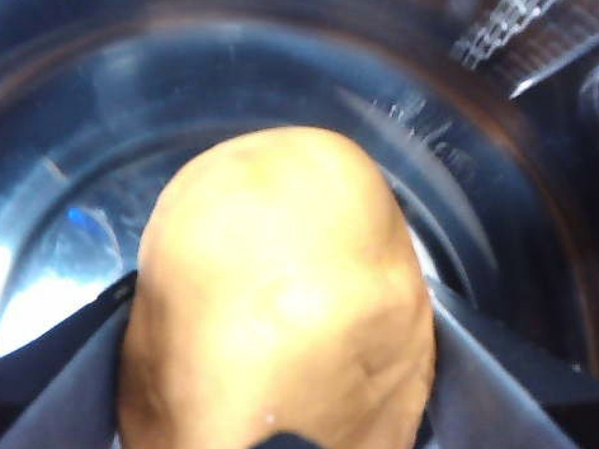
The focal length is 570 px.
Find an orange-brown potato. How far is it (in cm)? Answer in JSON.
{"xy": [282, 316], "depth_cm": 8.1}
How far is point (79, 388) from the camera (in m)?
0.091
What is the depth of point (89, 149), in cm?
16.1
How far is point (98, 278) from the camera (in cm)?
17.6
